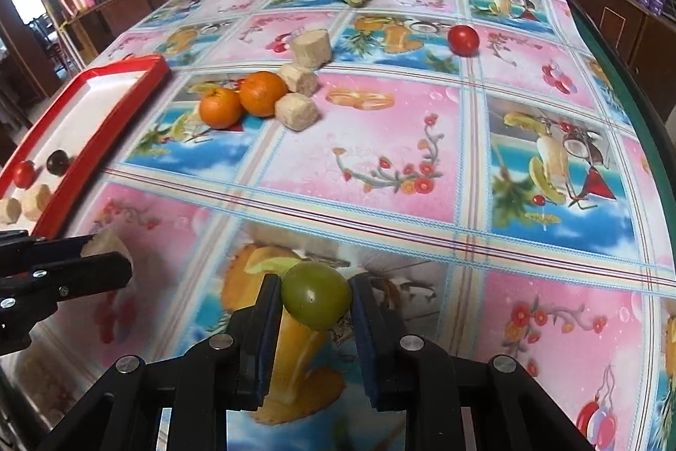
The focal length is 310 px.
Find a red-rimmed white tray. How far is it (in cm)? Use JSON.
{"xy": [85, 120], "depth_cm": 30.5}
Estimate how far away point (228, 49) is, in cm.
31.9
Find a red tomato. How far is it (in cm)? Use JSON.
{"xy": [462, 39], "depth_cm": 23.1}
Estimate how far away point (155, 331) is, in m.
0.150
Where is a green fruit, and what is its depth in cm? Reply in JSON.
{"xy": [316, 294], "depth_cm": 10.6}
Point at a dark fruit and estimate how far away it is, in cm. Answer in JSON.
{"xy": [59, 161], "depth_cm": 24.0}
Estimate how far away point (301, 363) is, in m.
0.132
